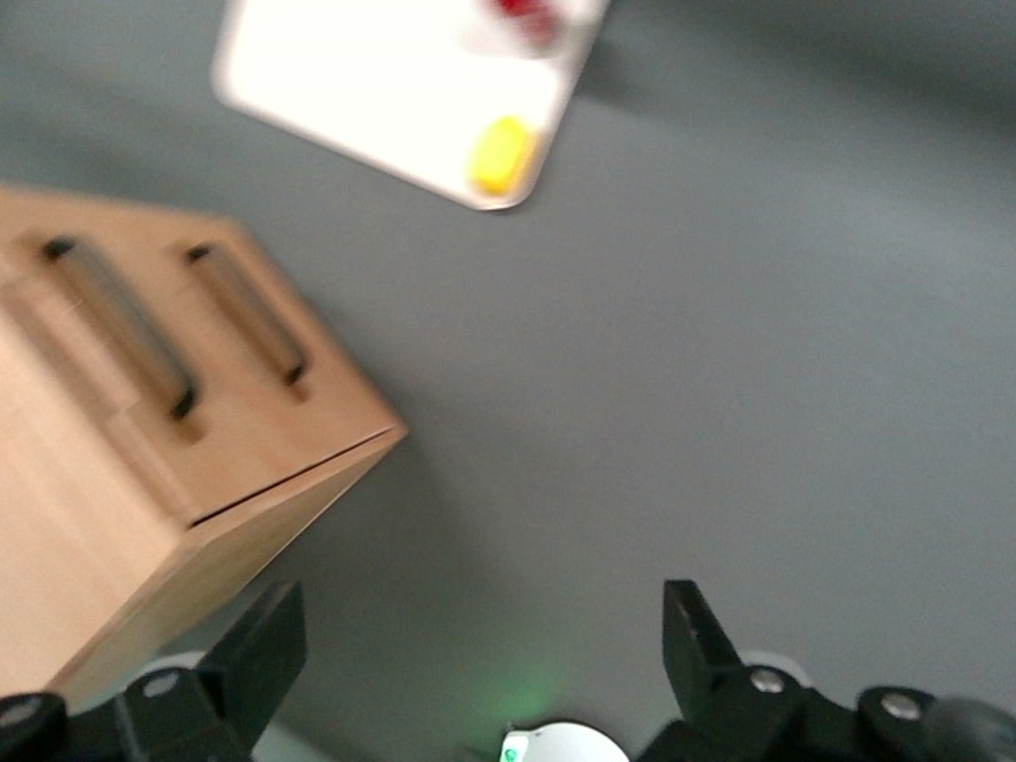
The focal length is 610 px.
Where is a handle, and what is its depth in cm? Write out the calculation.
Position in the image: (89, 273)
Edges: (60, 237), (193, 407)
Apparent size = sqrt((193 - 60)**2 + (407 - 237)**2) = 216 px
Physical size ~ 16.8 cm
Distance = focal length * physical size / apparent size = 610 * 16.8 / 216 = 47.4 cm
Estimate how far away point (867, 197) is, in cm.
54.9
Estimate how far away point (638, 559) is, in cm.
66.5
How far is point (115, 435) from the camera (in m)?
0.410
